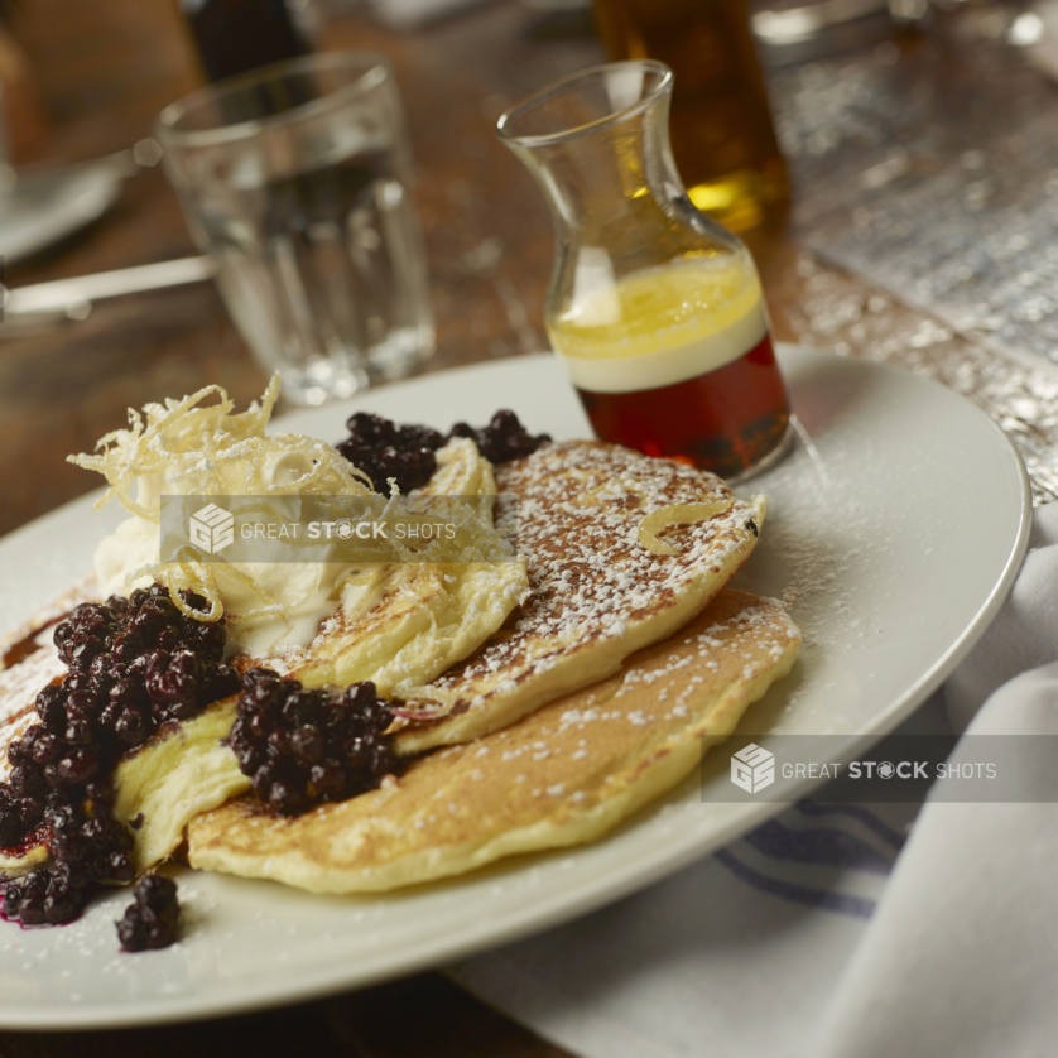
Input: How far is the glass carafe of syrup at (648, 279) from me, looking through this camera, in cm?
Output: 44.9 cm
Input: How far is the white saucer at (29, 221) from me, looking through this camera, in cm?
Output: 79.3 cm
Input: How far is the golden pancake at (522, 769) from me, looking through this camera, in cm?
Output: 36.5 cm
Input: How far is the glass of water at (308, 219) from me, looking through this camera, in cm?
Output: 59.5 cm
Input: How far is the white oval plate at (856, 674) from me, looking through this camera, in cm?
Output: 37.0 cm
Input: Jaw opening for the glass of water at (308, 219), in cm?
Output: 7.0 cm
